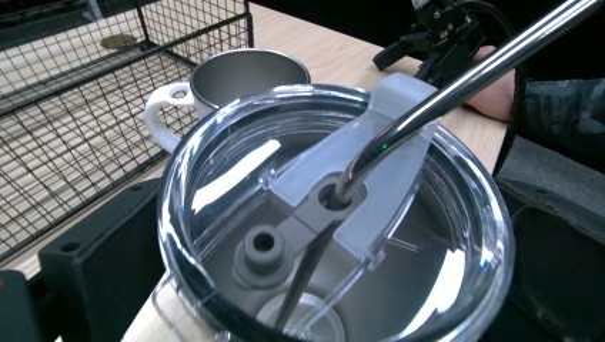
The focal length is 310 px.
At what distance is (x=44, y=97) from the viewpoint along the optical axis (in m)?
0.195

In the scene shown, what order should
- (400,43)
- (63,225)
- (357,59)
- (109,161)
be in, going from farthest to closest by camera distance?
(357,59) > (400,43) > (109,161) > (63,225)

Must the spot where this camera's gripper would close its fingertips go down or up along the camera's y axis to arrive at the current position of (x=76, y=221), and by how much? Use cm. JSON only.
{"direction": "down", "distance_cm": 3.3}

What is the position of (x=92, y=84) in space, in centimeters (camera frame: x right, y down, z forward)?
(-25.7, -10.6, 37.4)

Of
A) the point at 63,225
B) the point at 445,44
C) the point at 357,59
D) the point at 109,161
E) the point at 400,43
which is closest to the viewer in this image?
the point at 63,225

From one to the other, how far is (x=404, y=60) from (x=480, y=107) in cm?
13.6

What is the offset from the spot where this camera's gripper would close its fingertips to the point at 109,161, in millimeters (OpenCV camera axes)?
(-193, -17, 178)

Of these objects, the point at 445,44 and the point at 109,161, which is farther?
the point at 445,44

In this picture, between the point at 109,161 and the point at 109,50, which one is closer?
the point at 109,161

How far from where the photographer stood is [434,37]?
35.0 cm

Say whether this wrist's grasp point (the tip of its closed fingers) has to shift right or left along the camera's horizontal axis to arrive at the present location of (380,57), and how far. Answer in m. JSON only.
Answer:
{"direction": "right", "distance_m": 0.100}

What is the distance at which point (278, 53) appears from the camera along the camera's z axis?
0.826 ft

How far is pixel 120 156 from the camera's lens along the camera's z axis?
0.299 meters

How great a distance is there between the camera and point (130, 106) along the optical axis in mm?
348

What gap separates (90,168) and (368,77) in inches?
13.70

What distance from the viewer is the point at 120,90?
0.368 metres

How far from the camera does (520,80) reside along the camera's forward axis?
33.8 centimetres

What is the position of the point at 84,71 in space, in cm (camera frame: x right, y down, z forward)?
(-27.7, -12.7, 39.1)

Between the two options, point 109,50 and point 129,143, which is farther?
point 109,50

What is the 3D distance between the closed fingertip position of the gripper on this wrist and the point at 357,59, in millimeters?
398

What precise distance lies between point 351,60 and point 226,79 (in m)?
0.265

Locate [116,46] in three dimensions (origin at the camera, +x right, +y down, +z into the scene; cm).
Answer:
(-27.3, -18.4, 45.0)

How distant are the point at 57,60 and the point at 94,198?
273 mm

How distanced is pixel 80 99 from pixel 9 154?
0.095m

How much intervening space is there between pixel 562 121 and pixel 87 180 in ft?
1.679

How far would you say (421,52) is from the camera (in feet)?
1.286

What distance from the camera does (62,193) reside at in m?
0.265
